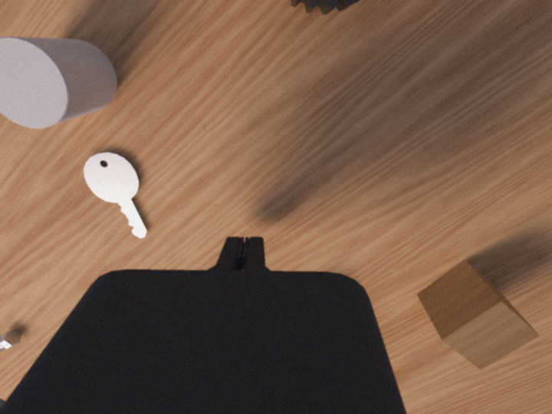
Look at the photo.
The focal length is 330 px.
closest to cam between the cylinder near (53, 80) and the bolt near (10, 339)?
the cylinder

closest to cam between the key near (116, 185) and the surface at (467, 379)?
the key near (116, 185)

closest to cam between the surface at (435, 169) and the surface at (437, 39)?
the surface at (437, 39)

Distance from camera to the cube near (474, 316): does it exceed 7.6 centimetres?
yes

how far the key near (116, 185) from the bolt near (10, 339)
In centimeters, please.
13.9 centimetres

